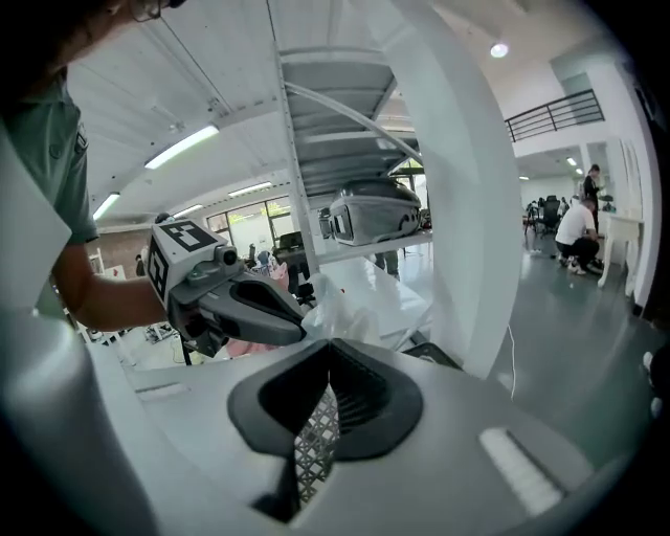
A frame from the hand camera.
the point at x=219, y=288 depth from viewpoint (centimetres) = 15.5
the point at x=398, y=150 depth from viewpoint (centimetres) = 64.0
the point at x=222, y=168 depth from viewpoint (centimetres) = 269.7
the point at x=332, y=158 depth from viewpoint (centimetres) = 66.7
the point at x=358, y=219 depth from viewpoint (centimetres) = 56.5
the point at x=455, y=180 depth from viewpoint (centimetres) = 34.6
